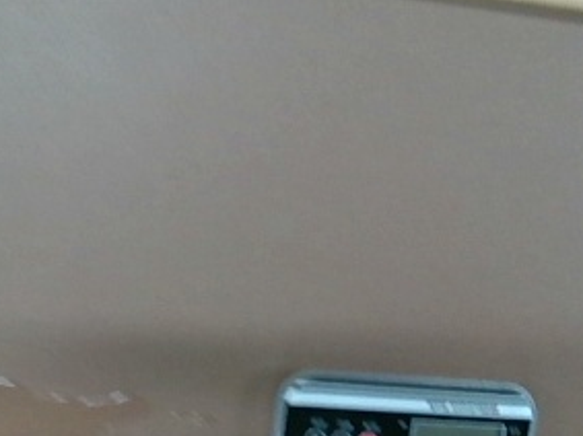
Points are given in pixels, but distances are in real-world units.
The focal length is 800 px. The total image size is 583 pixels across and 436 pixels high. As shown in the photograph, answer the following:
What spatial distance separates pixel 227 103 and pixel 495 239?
6.45 inches

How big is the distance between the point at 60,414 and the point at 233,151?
0.543 feet

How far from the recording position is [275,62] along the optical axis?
0.417 meters

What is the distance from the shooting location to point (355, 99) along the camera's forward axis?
0.427 metres

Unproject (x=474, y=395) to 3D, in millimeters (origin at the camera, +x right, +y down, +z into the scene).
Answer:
(100, 98, 436)

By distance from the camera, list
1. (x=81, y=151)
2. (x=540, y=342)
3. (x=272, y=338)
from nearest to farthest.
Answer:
(x=81, y=151) → (x=272, y=338) → (x=540, y=342)

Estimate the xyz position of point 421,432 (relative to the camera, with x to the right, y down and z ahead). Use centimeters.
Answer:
(7.0, 11.7, 43.0)

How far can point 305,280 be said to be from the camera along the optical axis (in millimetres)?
429

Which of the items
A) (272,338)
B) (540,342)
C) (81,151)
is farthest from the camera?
(540,342)

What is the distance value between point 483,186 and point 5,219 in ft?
0.827

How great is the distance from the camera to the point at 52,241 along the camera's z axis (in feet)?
1.311

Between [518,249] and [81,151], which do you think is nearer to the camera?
[81,151]

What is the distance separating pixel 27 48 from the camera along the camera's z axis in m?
0.391

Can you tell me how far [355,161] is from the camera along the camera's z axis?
0.430 metres

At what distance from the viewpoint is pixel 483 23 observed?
1.438ft

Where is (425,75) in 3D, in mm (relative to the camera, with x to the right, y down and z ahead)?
(68, -73, 434)

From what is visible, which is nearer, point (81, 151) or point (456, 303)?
point (81, 151)

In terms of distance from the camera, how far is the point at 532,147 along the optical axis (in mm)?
450

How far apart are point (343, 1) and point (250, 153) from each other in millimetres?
89

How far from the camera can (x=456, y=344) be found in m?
0.449

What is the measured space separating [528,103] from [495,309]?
0.367 ft

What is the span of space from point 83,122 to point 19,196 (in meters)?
0.049
